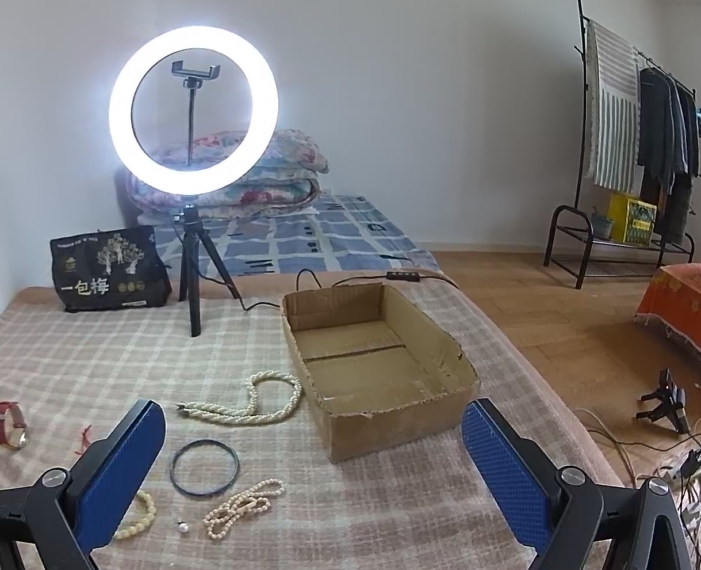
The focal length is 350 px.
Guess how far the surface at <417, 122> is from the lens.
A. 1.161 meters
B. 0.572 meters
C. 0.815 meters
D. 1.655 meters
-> D. 1.655 meters
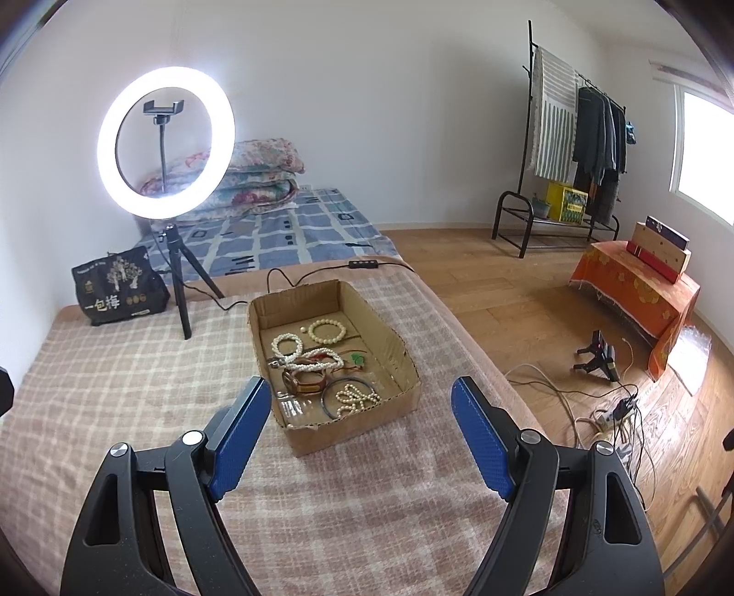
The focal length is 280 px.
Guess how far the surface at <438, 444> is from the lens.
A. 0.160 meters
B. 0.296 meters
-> B. 0.296 meters
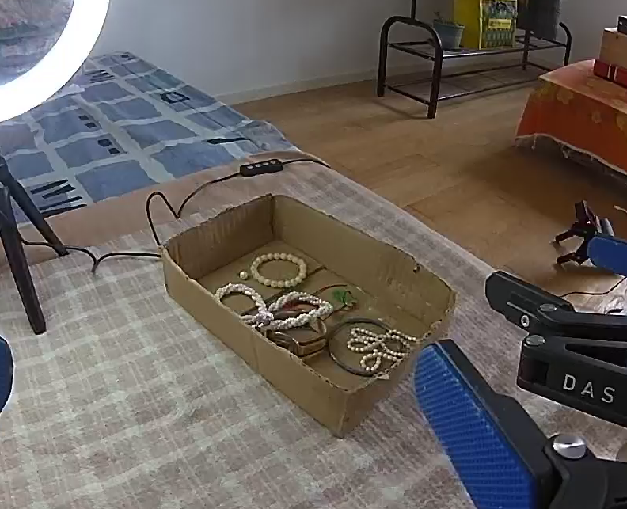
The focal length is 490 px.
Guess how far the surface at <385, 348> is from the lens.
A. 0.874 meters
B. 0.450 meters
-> B. 0.450 meters
